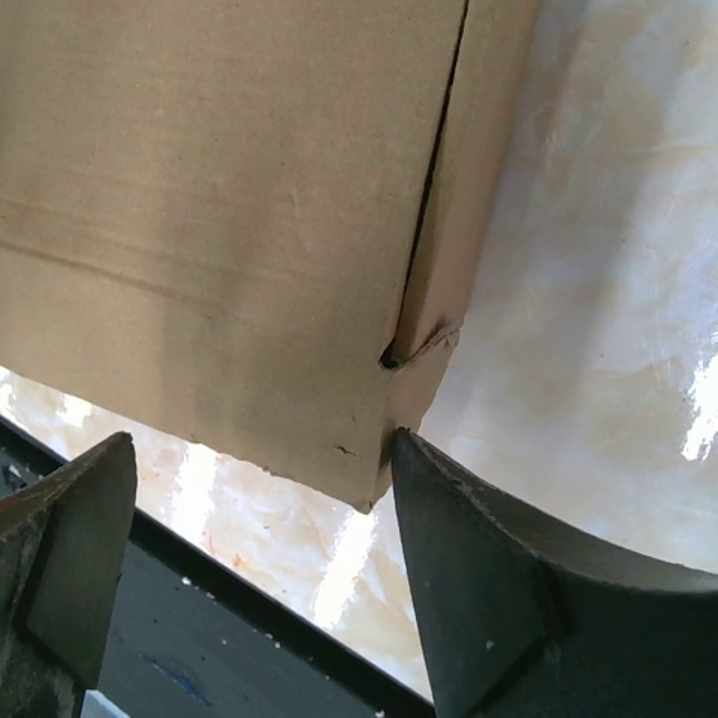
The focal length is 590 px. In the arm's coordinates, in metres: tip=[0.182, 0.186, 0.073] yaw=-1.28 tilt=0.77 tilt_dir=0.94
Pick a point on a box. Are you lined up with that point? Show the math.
Box: pixel (201, 216)
Where the gripper would land if lowered vertically: (276, 435)
Error right in the image ≈ -0.021 m
Error up in the image ≈ 0.055 m
Image right, in the arm's axes = (cos(yaw), sin(yaw)) = (cos(-1.28), sin(-1.28)) = (0.287, -0.958)
Image up, in the arm's axes = (-sin(yaw), cos(yaw)) = (0.958, 0.287)
Move = error right * image right + error up * image up = -0.021 * (0.287, -0.958) + 0.055 * (0.958, 0.287) = (0.047, 0.036) m
Goal = tip + move = (0.182, 0.186) + (0.047, 0.036) = (0.229, 0.222) m
Length of the move = sqrt(0.047^2 + 0.036^2) = 0.059 m
Lined up (within 0.02 m)? 0.059 >= 0.02, so no
